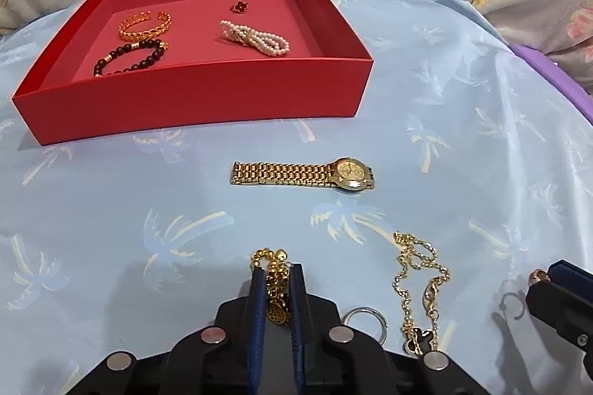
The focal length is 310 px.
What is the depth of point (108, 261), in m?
0.129
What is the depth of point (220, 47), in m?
0.254
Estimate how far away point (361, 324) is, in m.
0.119
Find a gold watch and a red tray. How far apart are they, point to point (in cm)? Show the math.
Gold watch: at (347, 174), depth ≈ 16.7 cm
Red tray: at (207, 79), depth ≈ 16.8 cm
Gap across the image ≈ 9.7 cm
Depth gap = 16.8 - 16.7 = 0.1 cm
Straight-line distance = √(gap across the image² + depth gap²) = √(9.7² + 0.1²) = 9.7 cm
